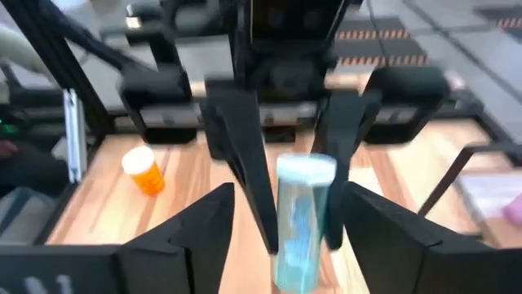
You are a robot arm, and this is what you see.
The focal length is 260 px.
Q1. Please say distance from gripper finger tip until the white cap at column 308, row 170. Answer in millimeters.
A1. about 12 mm

